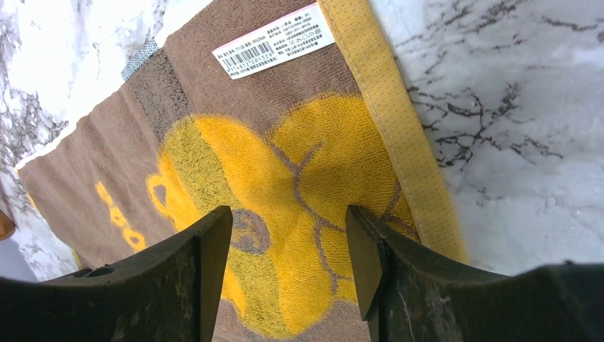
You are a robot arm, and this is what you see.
**Question:** Tell me whether the jaws would still fall short of the white care label once pushed 20 mm along their axis. Yes or no?
**Answer:** Yes

**Question:** Does the ray from the fingers go within 50 mm of the white care label? Yes or no?
**Answer:** No

